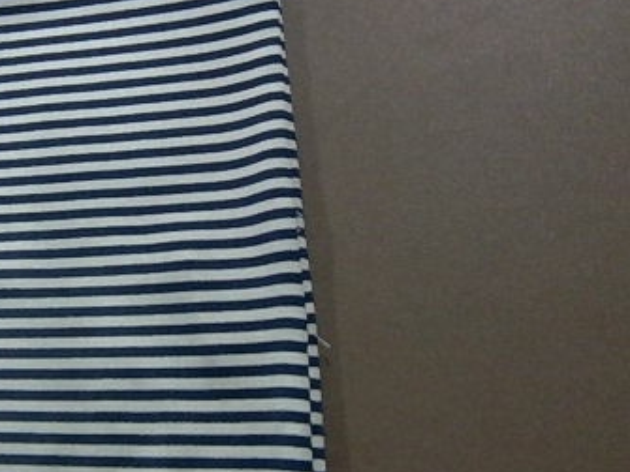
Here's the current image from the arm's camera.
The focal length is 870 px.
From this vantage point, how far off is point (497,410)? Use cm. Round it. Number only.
24

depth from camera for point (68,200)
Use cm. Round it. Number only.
27

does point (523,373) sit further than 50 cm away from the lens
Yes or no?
No.

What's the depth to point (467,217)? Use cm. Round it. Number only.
26

